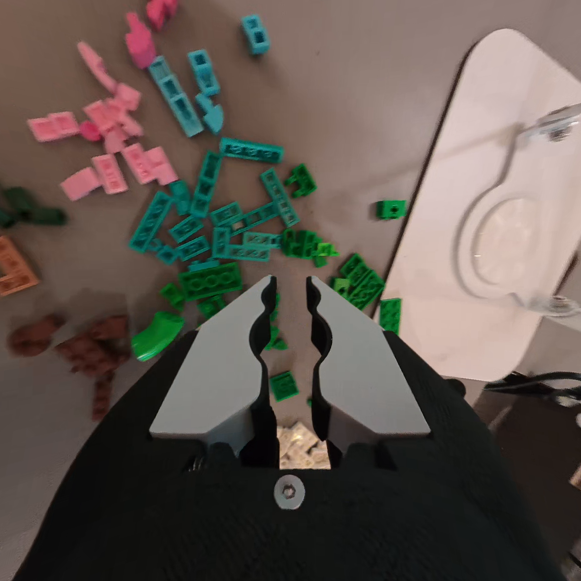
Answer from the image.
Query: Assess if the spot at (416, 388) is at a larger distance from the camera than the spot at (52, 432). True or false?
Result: false
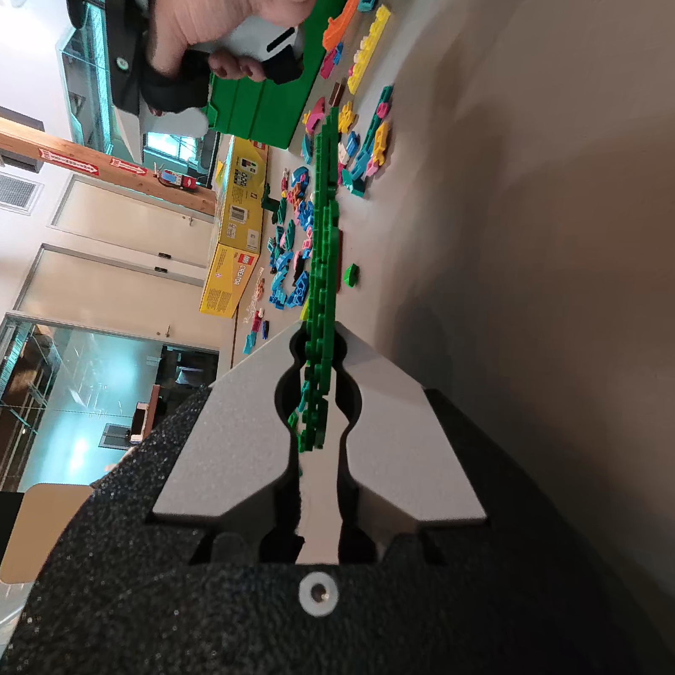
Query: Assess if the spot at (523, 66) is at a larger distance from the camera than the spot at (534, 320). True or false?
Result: true
